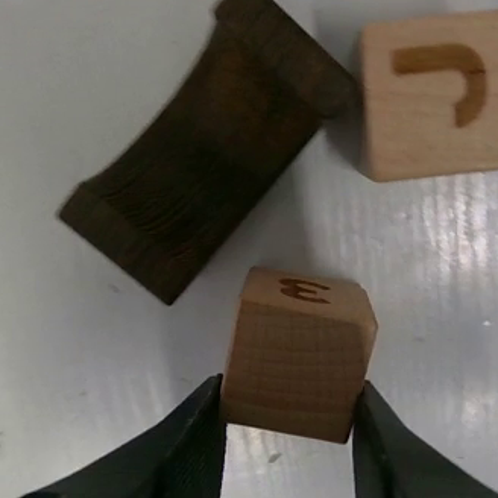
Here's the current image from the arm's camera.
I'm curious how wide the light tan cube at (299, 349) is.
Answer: approx. 0.029 m
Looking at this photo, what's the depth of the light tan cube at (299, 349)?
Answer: approx. 0.126 m
